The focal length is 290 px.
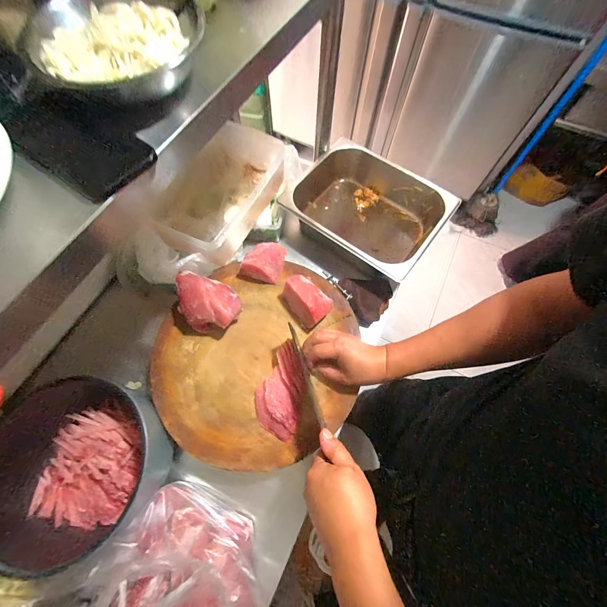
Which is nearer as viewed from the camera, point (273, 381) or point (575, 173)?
point (273, 381)

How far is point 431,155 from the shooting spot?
70.45 inches

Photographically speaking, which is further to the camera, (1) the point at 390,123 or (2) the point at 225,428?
(1) the point at 390,123

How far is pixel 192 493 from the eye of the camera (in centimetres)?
47.8

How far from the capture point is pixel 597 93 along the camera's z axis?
1.225 m

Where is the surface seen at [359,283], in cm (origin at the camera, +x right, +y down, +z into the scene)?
(12.6, -4.7, 64.4)

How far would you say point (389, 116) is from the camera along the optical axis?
5.394ft

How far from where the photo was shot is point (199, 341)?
0.533m

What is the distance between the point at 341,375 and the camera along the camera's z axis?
46.2 cm

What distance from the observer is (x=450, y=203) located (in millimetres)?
628

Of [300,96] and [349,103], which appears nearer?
[300,96]

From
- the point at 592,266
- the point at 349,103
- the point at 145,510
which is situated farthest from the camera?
the point at 349,103

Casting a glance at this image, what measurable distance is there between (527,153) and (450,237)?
1.709 ft

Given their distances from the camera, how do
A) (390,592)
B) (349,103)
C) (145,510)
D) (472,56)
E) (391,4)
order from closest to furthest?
(390,592), (145,510), (391,4), (472,56), (349,103)

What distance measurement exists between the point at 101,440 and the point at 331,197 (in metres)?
0.696

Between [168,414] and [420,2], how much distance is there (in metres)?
1.421

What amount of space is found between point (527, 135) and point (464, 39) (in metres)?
0.575

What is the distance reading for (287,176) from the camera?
0.668 metres

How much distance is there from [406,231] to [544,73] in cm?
105.5

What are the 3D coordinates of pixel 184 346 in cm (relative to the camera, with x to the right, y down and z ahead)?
(-21.6, 7.7, 52.5)

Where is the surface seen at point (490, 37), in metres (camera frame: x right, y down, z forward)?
(0.710, -1.008, 1.072)

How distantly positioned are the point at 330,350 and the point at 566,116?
1.711 metres

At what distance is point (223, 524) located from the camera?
1.489ft
